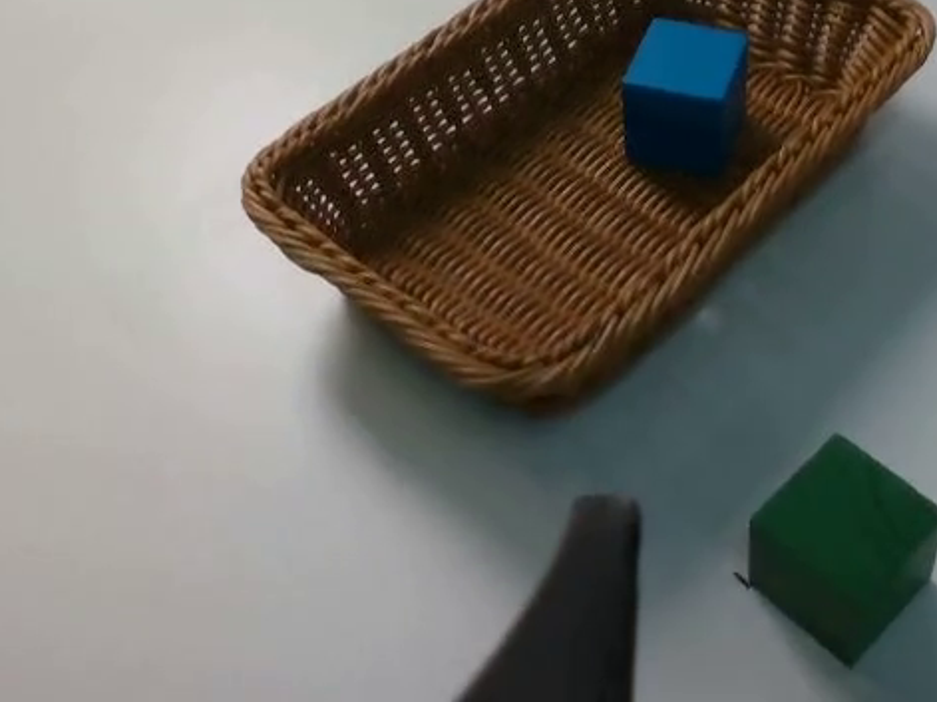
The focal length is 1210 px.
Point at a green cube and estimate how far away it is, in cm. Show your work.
Location: (844, 545)
Endpoints: (787, 615), (899, 476)
Apparent size = √((899 - 787)² + (615 - 476)²) = 179 px
Actual size ≈ 6.7 cm
Depth = focal length × actual size / apparent size = 1210 × 6.7 / 179 = 45.3 cm
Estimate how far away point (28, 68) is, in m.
0.691
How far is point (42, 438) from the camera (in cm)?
52.4
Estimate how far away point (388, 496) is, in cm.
49.5
